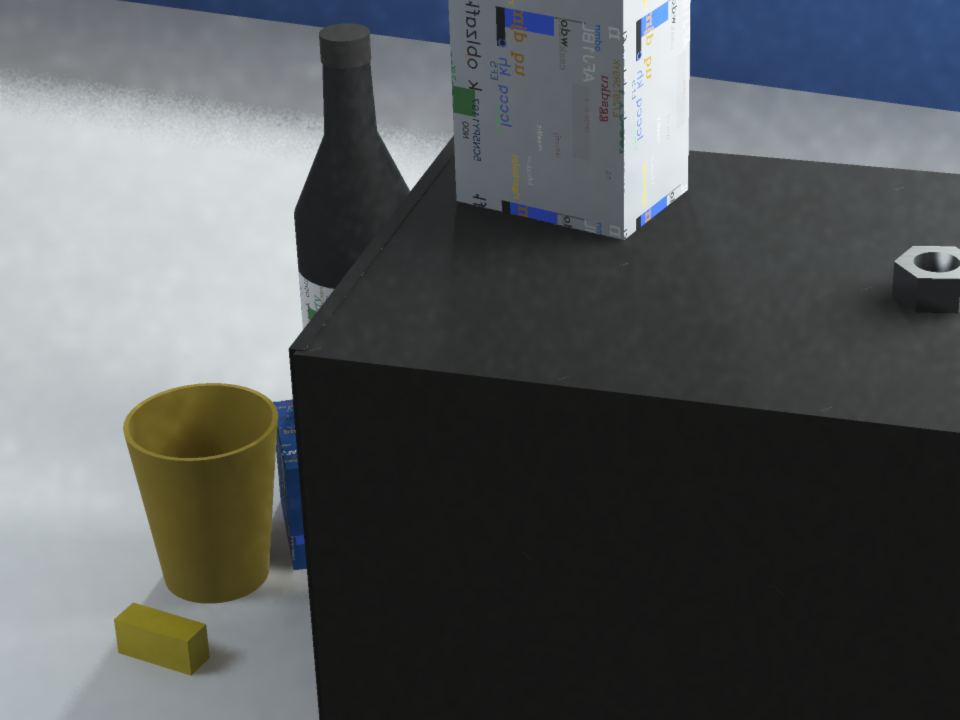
i wonder if the block at (162, 638) is wider than 0.05 m
A. No B. Yes
A

Hey, which is nearer the camera, the nut at (928, 279) or the cup at (207, 494)?
A. the nut B. the cup
A

The block at (162, 638) — depth?
A. 1.3 m B. 0.9 m C. 1.8 m
A

which is larger the block at (162, 638) or the cup at (207, 494)
A. the cup B. the block
A

